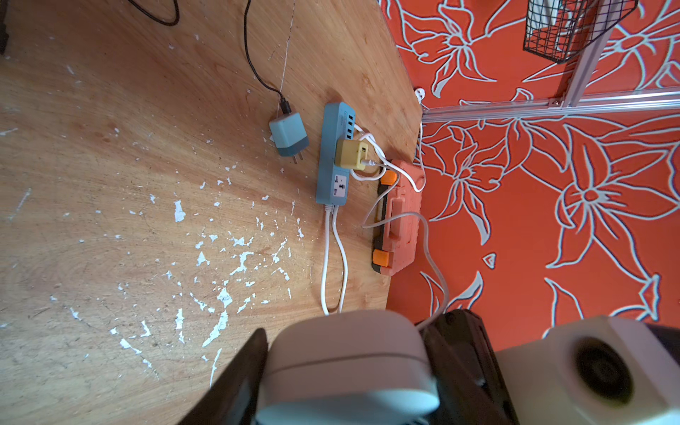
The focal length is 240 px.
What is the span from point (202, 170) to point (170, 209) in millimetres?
47

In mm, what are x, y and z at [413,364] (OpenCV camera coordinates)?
(21, 44, 71)

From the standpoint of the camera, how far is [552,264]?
0.626 m

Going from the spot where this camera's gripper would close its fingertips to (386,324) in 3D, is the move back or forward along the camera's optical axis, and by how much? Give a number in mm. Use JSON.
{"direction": "back", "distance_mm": 19}

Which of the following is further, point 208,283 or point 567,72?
point 567,72

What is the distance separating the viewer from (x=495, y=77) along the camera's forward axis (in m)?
0.672

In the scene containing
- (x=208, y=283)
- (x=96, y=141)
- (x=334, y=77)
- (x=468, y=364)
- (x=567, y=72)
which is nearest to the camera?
(x=468, y=364)

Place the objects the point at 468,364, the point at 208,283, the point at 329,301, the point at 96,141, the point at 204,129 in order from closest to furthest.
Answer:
the point at 468,364, the point at 96,141, the point at 204,129, the point at 208,283, the point at 329,301

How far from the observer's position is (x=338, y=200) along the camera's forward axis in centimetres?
40.8

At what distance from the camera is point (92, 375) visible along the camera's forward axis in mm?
195

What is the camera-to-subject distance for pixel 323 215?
0.425 m

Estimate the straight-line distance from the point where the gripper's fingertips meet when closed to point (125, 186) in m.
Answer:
0.220

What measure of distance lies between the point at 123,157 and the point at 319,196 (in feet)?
0.823

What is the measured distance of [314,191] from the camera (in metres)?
0.402

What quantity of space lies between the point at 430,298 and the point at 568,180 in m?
0.492

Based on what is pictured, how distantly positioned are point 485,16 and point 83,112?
0.688 m

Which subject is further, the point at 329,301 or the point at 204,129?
the point at 329,301

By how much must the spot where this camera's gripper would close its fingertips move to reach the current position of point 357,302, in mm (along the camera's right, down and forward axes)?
(32, 168, 476)

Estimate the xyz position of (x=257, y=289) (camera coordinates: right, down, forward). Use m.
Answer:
(-0.117, 0.106, 0.323)

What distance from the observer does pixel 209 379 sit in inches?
10.98

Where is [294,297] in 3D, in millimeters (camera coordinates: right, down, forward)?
(-81, 139, 386)

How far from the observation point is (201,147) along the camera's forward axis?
0.245 metres

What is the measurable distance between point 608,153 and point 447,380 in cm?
88.4

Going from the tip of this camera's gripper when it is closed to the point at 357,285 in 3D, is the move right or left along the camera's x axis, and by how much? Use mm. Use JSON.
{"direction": "right", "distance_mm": 31}

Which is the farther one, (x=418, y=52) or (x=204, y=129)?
(x=418, y=52)

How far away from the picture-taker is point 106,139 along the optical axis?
0.187m

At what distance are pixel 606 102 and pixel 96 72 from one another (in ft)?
3.337
